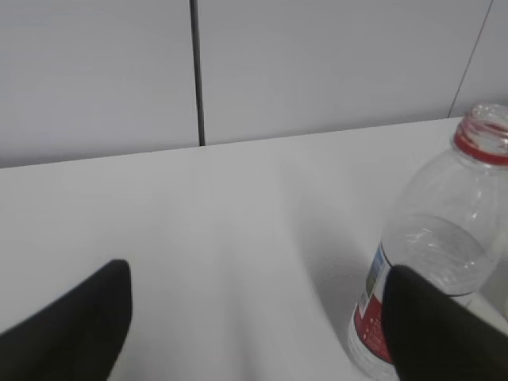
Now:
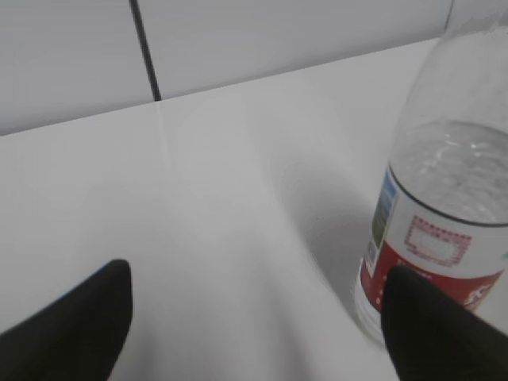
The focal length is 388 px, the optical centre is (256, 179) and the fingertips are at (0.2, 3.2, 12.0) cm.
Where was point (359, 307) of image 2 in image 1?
[351, 341]
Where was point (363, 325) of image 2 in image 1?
[352, 356]
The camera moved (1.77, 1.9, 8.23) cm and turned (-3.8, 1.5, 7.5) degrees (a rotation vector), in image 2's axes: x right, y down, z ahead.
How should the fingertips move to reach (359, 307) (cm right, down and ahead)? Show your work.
Match in image 1: (351, 341)
Lens distortion: small
Without the rotation = (351, 341) rotated by (3.8, -1.5, -7.5) degrees = (356, 298)
Parallax in y = 298 − 307 = -9 px, too small to triangulate
Estimated depth ≈ 24.4 cm
Right of the camera = (x − centre x) × depth / focal length = (359 − 256) × 24.4 / 388 = 6.5 cm
Down from the camera = (y − centre y) × depth / focal length = (307 − 179) × 24.4 / 388 = 8.0 cm
Offset = (right, down, depth) − fingertips = (6.5, 8.0, 24.4) − (0.2, 3.2, 12.0) = (6.3, 4.8, 12.4) cm
Between the fingers? no
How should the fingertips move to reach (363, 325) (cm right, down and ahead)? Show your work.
Match in image 1: (352, 356)
Lens distortion: small, but the parallax is too slight for a reliable depth
Estimated depth ≈ 24.2 cm
Right of the camera = (x − centre x) × depth / focal length = (363 − 256) × 24.2 / 388 = 6.7 cm
Down from the camera = (y − centre y) × depth / focal length = (325 − 179) × 24.2 / 388 = 9.1 cm
Offset = (right, down, depth) − fingertips = (6.7, 9.1, 24.2) − (0.2, 3.2, 12.0) = (6.5, 5.9, 12.2) cm
Between the fingers? no
